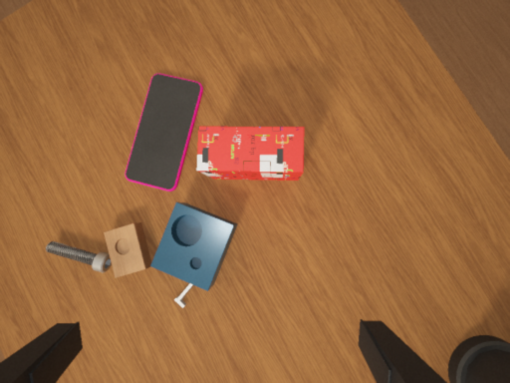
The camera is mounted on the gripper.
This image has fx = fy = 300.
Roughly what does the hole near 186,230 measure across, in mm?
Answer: 38
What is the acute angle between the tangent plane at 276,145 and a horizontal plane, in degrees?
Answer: 0
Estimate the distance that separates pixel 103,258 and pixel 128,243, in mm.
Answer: 37
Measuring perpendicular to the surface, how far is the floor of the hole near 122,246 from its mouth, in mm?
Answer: 5
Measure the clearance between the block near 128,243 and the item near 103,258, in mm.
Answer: 5
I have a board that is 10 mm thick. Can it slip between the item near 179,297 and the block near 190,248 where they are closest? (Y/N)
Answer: N
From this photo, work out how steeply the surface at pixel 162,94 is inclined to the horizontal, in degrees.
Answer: 0
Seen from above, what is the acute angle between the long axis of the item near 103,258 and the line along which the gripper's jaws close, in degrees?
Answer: 15
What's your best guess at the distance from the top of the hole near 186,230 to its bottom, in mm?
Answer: 19
